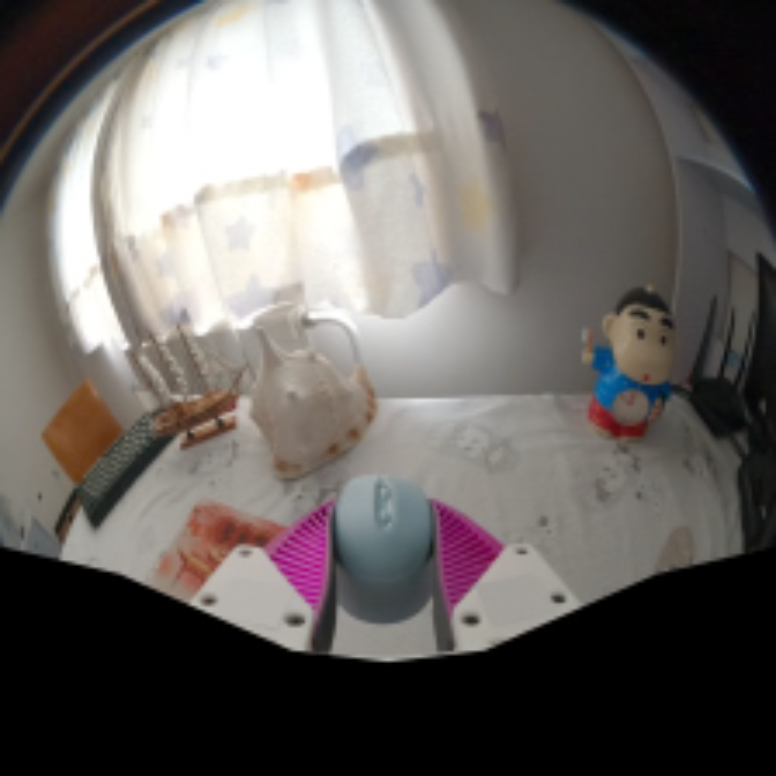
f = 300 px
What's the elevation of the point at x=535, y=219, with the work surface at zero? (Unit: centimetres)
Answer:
approx. 26.7 centimeters
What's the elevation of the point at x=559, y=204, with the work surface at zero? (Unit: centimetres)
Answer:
approx. 30.7 centimeters
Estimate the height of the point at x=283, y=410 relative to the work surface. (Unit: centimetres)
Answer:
approx. 10.1 centimeters
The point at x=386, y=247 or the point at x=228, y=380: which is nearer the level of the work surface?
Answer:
the point at x=228, y=380
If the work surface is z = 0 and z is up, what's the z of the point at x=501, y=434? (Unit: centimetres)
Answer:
approx. 0.0 centimeters
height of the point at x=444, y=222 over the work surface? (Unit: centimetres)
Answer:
approx. 25.9 centimeters
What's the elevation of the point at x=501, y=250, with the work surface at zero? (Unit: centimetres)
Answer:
approx. 21.5 centimeters
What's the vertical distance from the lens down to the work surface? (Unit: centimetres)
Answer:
approx. 31.9 centimeters
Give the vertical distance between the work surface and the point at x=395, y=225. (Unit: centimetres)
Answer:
approx. 27.1 centimeters
